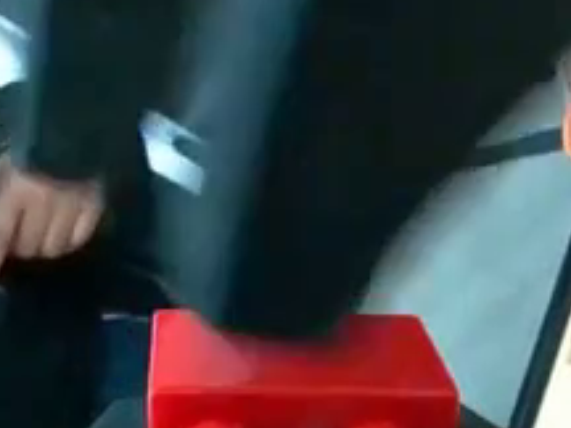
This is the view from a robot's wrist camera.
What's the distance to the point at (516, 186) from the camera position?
214.1 cm
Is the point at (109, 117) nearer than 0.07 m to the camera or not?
no
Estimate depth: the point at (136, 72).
9.9 cm
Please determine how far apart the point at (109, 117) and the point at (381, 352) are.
4.1 cm
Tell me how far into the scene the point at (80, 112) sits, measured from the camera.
9.8 cm
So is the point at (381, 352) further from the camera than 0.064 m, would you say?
yes
